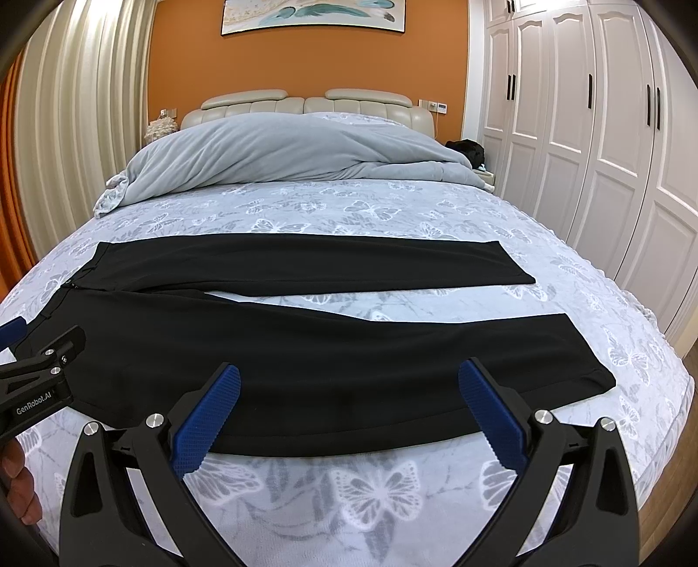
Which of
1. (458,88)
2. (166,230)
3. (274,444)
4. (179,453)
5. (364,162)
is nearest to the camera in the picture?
(179,453)

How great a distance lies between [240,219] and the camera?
2.019 ft

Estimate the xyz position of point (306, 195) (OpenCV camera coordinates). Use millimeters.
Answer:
(-124, -276, 795)

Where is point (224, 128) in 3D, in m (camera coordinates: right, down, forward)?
(-0.458, -0.585, 0.807)

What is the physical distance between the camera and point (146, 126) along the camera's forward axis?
5.150 feet

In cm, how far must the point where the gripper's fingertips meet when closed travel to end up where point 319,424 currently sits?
12.0

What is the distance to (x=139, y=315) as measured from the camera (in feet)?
0.96

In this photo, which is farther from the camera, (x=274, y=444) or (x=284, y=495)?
(x=274, y=444)

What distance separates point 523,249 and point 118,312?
2.702 ft

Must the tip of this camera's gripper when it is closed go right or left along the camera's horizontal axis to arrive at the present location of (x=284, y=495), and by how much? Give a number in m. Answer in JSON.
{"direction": "left", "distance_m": 0.049}

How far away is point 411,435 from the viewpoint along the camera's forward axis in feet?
0.66

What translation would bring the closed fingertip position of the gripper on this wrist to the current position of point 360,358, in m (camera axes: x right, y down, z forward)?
(0.012, 0.040, 0.144)

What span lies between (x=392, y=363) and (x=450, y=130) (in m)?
2.34

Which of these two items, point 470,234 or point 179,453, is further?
point 470,234

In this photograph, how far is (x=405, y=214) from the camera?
68.3 centimetres

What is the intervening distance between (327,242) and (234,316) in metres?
0.24

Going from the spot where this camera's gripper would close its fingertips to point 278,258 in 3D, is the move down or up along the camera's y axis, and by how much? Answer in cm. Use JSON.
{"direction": "up", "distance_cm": 8.1}

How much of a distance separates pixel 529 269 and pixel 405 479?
18.93 inches

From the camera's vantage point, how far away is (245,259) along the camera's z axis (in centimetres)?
44.1

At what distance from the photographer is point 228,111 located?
4.867ft

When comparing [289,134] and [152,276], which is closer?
[152,276]

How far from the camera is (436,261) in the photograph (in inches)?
18.23

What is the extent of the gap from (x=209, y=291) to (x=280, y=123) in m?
0.78

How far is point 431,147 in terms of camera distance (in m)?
1.16

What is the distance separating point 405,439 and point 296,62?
227.1 centimetres

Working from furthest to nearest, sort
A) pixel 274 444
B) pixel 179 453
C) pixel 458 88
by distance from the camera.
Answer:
pixel 458 88, pixel 274 444, pixel 179 453

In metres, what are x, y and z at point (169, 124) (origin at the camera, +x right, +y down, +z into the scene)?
(-1.456, -1.314, 1.549)
